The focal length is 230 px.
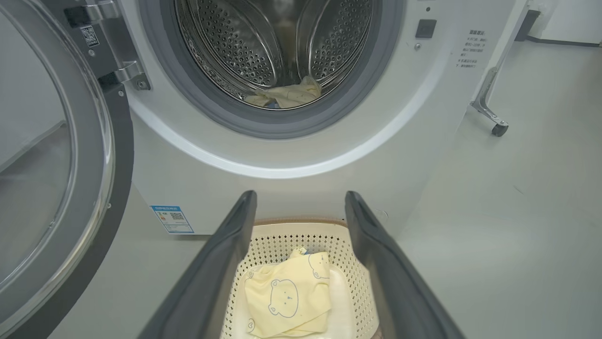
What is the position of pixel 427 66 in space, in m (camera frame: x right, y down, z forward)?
(0.180, -0.138, 0.317)

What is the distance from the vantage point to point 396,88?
342 millimetres

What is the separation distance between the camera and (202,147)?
1.371 feet

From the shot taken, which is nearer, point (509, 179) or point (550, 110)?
point (509, 179)

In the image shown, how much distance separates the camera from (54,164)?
23.0 centimetres

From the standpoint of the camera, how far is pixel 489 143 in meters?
0.928

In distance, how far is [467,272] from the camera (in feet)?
1.712

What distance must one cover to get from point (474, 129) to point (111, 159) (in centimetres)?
126.7

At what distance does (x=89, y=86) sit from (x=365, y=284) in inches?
18.49

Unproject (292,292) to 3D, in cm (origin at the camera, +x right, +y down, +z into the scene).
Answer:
(-1.4, 26.6, 47.4)

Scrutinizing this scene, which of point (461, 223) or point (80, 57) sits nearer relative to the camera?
point (80, 57)

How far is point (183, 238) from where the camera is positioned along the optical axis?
60.5cm

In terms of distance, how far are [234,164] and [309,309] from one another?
12.84 inches

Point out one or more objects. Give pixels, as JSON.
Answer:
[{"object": "door", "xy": [118, 160]}]

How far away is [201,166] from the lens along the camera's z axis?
425mm

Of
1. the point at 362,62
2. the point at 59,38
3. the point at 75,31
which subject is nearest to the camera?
the point at 59,38

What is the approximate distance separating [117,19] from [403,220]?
622 millimetres

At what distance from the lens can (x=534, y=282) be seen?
19.55 inches
